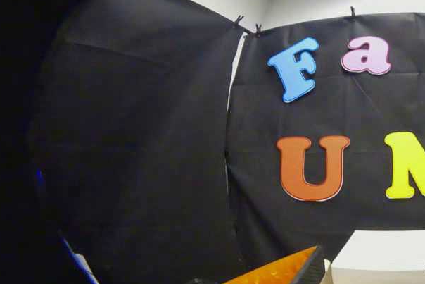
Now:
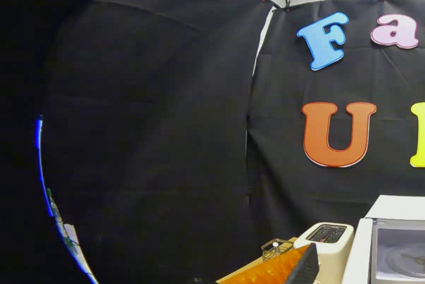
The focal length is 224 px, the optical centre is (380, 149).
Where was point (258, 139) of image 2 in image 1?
[237, 174]
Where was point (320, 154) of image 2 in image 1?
[297, 189]
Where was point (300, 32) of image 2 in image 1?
[271, 61]
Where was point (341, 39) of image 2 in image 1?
[312, 68]
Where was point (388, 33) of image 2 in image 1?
[359, 58]
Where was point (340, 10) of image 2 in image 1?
[310, 34]
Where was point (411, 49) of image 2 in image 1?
[383, 75]
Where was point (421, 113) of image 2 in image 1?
[395, 143]
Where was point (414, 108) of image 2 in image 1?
[388, 139]
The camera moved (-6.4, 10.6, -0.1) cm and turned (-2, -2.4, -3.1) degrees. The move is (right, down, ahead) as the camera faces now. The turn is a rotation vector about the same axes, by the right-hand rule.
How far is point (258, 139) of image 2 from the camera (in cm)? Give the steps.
In image 1: (237, 174)
Lens distortion: too large to triangulate
Depth ~ 84.3 cm
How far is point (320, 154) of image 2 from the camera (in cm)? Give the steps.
In image 1: (297, 189)
Lens distortion: too large to triangulate
Depth ~ 83.5 cm
